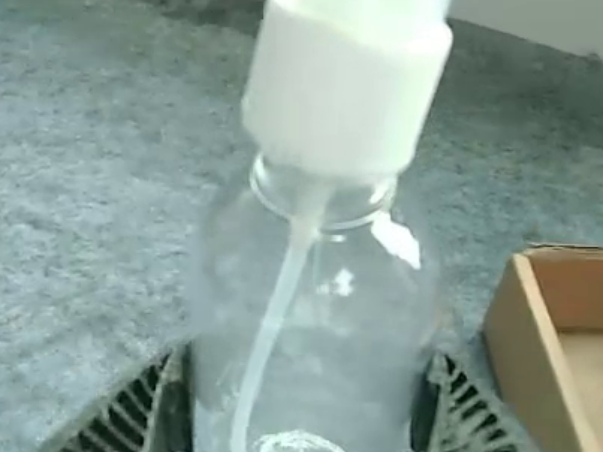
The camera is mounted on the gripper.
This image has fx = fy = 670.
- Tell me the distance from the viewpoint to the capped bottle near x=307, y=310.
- 10.1 centimetres.
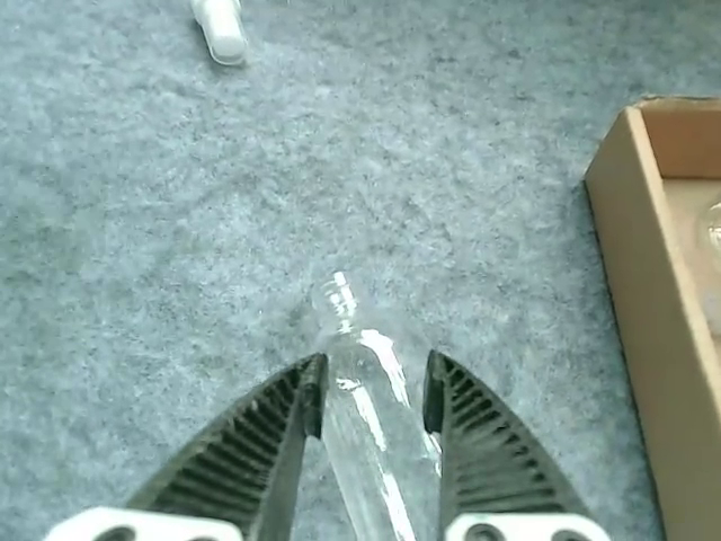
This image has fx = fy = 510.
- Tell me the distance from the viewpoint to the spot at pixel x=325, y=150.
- 21.9 centimetres.
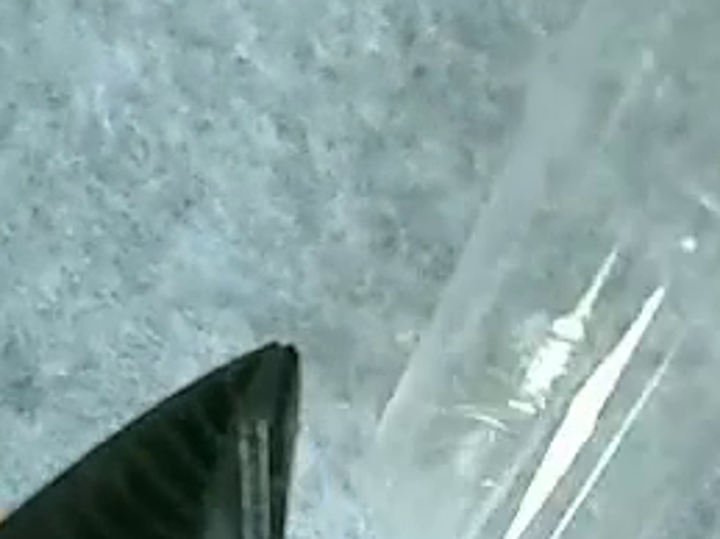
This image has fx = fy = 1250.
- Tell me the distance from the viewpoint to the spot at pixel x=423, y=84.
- 16.9 centimetres.
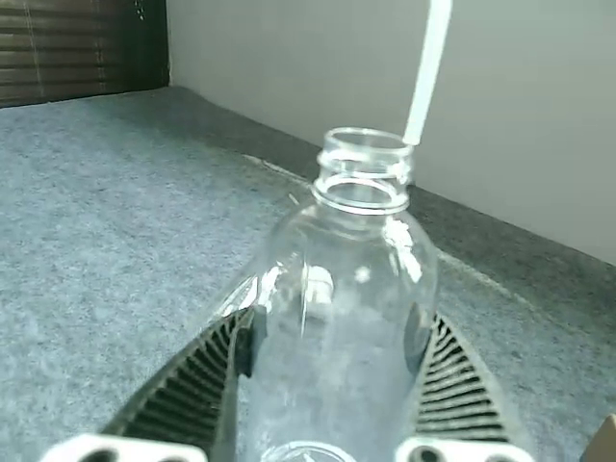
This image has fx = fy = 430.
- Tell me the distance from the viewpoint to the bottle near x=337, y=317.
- 10.3 centimetres.
